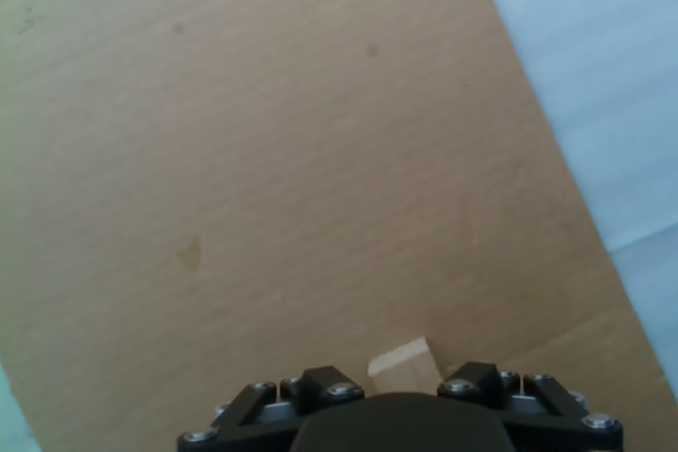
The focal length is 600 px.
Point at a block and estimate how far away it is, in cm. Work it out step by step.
Location: (405, 364)
Opposite edges: (375, 386), (435, 361)
Size in pixels = √((435 − 375)² + (386 − 361)²) = 65 px
True size ≈ 2.8 cm
Distance from the camera = focal length × true size ÷ size in pixels = 600 × 2.8 ÷ 65 = 25.8 cm
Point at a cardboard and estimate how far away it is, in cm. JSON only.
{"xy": [286, 171], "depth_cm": 29.4}
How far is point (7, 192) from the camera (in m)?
0.289
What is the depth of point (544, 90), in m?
0.307
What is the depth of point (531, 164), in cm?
30.0
